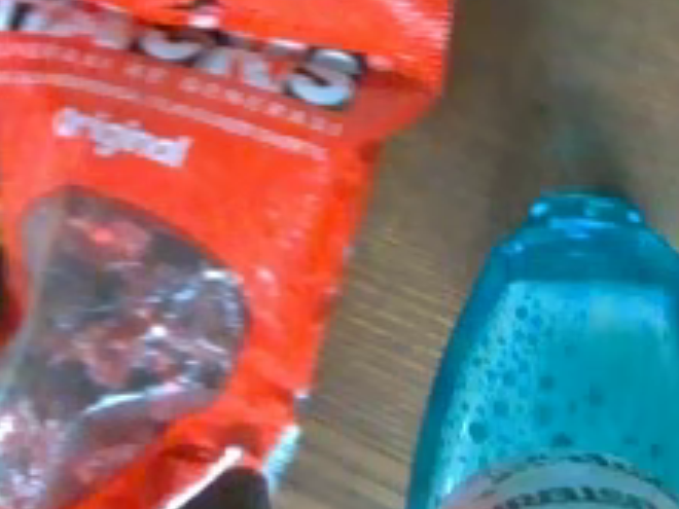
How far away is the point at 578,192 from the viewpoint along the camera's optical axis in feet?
0.78

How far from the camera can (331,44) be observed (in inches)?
9.33

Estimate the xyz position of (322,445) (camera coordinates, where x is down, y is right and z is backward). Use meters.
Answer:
(0.048, -0.003, -0.265)

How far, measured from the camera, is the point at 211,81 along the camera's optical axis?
9.11 inches

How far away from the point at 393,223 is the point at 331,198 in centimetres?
2.9

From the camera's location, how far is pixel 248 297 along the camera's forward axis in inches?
8.99

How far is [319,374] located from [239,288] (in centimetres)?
4.6

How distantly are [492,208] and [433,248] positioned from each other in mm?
18

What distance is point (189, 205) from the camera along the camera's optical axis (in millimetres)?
227

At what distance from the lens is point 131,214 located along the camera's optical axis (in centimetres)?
23.0

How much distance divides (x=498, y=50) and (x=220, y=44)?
6.6cm

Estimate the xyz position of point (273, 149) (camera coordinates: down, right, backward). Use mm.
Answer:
(-23, -14, -226)

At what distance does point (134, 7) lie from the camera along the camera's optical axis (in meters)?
0.24

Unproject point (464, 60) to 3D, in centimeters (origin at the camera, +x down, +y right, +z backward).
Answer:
(-4.8, 3.1, -24.5)

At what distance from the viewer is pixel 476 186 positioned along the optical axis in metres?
0.25

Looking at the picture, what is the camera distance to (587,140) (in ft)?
0.78
